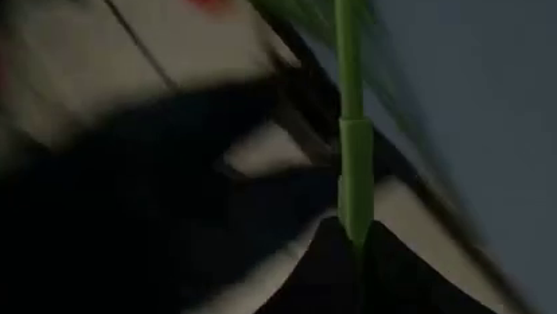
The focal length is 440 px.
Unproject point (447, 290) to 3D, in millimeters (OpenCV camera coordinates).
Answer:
(27, 21, 66)

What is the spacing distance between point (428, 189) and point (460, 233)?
3.8cm

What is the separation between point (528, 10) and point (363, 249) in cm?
18.4

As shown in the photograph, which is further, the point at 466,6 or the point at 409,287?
the point at 466,6

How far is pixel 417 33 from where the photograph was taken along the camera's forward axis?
257mm

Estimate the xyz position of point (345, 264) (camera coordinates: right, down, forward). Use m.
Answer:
(0.012, 0.019, 0.077)

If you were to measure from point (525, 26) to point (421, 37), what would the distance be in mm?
61

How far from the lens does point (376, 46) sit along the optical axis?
28.4 centimetres

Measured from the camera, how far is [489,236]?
0.28 m

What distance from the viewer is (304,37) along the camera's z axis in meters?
0.33

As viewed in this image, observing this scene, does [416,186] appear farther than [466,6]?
Yes

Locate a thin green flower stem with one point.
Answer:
(347,77)

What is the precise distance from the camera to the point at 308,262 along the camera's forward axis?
0.08 metres

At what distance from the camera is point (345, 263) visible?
7.7 cm

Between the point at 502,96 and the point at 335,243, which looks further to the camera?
the point at 502,96

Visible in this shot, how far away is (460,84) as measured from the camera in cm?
24.9

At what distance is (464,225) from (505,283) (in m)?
0.05

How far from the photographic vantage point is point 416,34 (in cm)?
25.9
